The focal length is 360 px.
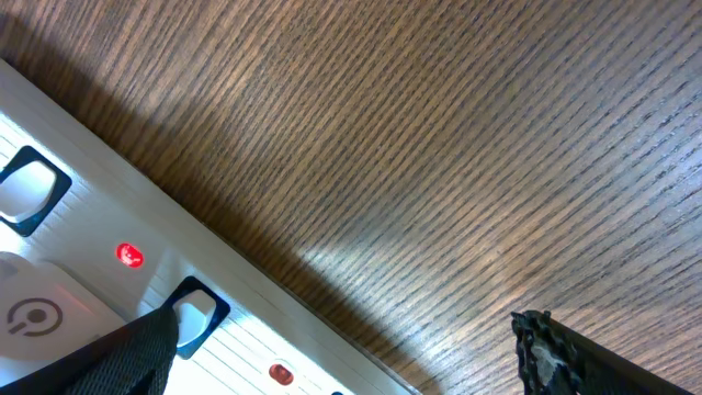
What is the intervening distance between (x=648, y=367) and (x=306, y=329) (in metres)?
0.105

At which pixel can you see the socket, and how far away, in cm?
(100, 286), 9.7 cm

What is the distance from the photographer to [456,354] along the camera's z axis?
0.116 meters

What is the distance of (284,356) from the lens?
102 mm

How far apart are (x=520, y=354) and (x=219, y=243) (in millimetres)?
92

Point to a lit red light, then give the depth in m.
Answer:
(129, 255), 0.097 m

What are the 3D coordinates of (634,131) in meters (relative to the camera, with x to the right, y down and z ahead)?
(0.072, -0.016, 0.088)

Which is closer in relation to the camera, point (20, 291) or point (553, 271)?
point (20, 291)

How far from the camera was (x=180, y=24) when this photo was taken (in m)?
0.096

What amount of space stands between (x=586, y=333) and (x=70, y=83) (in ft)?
0.568

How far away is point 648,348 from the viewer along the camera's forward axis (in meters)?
0.105

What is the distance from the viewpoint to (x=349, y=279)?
0.113m

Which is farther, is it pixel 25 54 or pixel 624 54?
pixel 25 54

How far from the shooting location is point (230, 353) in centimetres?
10.2

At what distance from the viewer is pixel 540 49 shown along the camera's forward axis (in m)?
0.085

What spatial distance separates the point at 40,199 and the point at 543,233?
0.137m

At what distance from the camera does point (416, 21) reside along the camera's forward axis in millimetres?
87

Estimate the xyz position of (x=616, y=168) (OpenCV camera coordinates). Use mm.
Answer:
(69, -7, 91)
